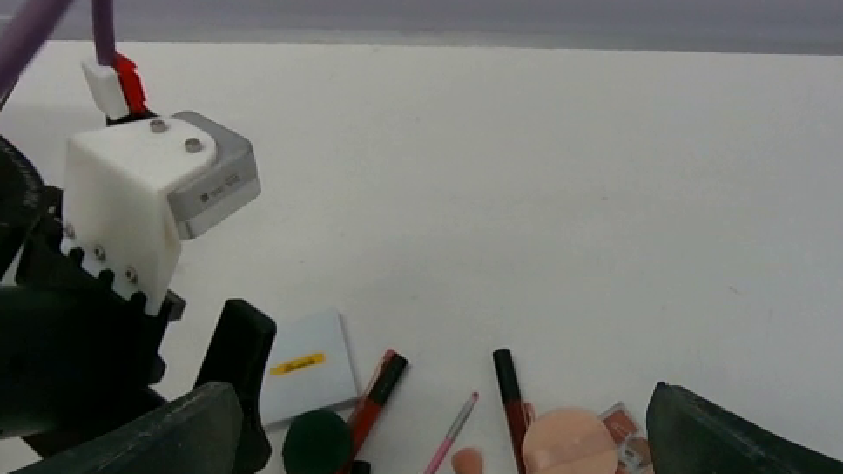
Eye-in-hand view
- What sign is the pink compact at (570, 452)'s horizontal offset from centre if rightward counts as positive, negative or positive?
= positive
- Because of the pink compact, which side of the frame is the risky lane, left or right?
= right
